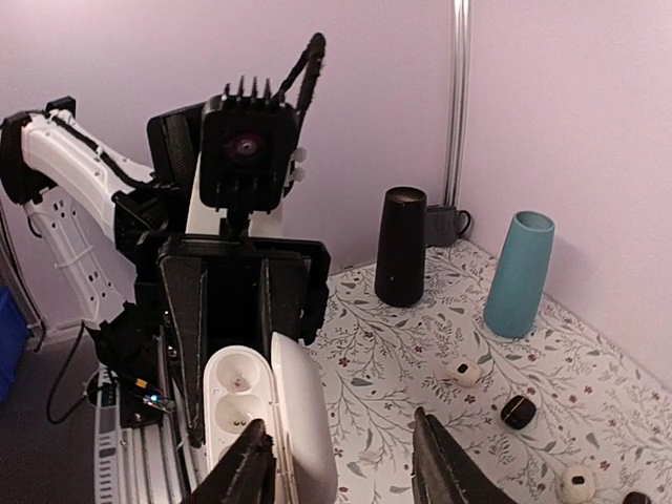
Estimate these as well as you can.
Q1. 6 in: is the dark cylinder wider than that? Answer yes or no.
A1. No.

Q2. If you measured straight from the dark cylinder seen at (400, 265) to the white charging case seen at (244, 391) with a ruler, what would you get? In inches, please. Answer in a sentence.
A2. The distance separating the dark cylinder seen at (400, 265) and the white charging case seen at (244, 391) is roughly 21.2 in.

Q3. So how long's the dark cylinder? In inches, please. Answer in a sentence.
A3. The longest side of the dark cylinder is approximately 8.8 in.

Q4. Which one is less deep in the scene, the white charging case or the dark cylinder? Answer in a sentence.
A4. Looking at the white charging case and the dark cylinder, what sits nearer the lens is the white charging case.

